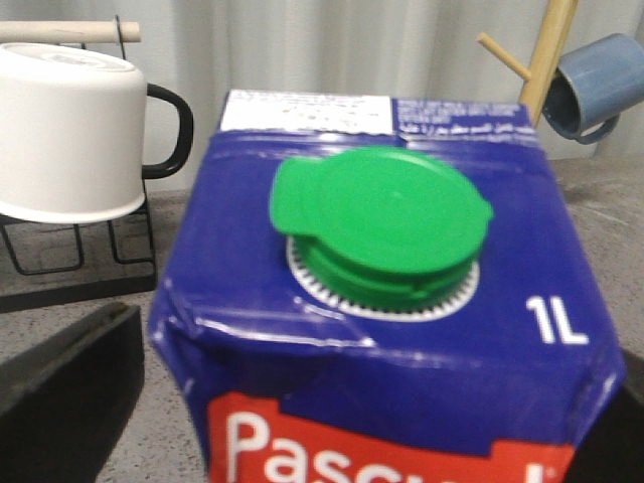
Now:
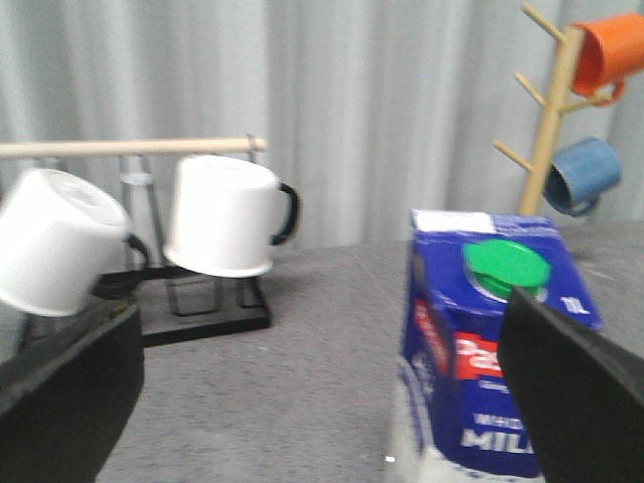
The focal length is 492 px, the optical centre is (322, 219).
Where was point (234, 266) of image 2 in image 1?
[71, 207]
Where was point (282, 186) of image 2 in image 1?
[154, 90]
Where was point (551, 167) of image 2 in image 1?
[557, 73]
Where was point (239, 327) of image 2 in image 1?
[113, 290]
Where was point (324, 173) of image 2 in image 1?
[262, 87]
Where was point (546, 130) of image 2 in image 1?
[552, 17]
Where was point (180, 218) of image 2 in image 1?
out of view
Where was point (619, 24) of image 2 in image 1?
out of view
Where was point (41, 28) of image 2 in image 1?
out of view
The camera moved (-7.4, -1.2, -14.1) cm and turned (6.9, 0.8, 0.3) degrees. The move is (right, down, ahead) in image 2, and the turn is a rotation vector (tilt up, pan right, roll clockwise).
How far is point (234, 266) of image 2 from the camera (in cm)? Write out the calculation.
Same point in image 1: (71, 207)
Lens distortion: small
Corrected for the turn = (71, 207) rotated by (-6.9, -0.8, -0.3) degrees = (61, 268)
Shift in x = 61 − 234 = -173 px
Pixels from centre = 61 − 322 = -261 px
Depth = (focal length × move right − pixels from centre × move ahead) / shift = (492 × (-7.4) − (-261) × (-14.1)) / (-173) = (-3640.8 − 3680.1) / (-173) = -7320.9 / (-173) = 42.3 cm
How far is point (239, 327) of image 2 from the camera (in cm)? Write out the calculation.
Same point in image 1: (113, 290)
Lens distortion: small
Corrected for the turn = (113, 290) rotated by (-6.9, -0.8, -0.3) degrees = (100, 354)
Shift in x = 100 − 239 = -139 px
Pixels from centre = 100 − 322 = -222 px
Depth = (focal length × move right − pixels from centre × move ahead) / shift = (492 × (-7.4) − (-222) × (-14.1)) / (-139) = (-3640.8 − 3130.2) / (-139) = -6771 / (-139) = 48.7 cm
